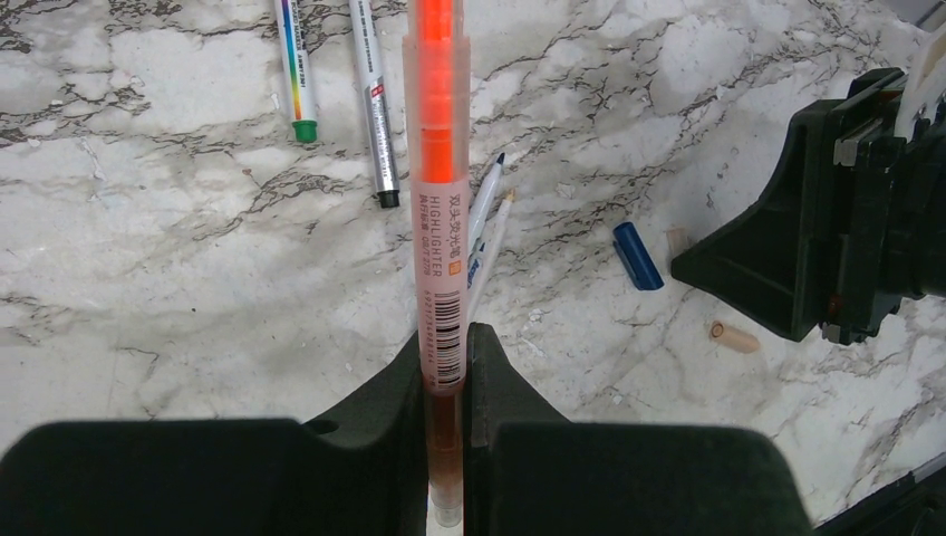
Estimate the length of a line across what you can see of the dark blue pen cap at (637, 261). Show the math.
True size ~ 4.1 cm
Opposite edges: (618, 225), (652, 289)
Size in the image = sqrt((652 - 618)**2 + (289 - 225)**2) = 72 px
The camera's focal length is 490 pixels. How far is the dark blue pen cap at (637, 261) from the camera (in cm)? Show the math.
Distance = focal length * true size / size in the image = 490 * 4.1 / 72 = 27.9 cm
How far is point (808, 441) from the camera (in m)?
0.334
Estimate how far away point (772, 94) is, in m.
0.304
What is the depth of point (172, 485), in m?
0.032
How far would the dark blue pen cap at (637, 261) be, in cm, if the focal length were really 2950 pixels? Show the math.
Distance = focal length * true size / size in the image = 2950 * 4.1 / 72 = 168.0 cm
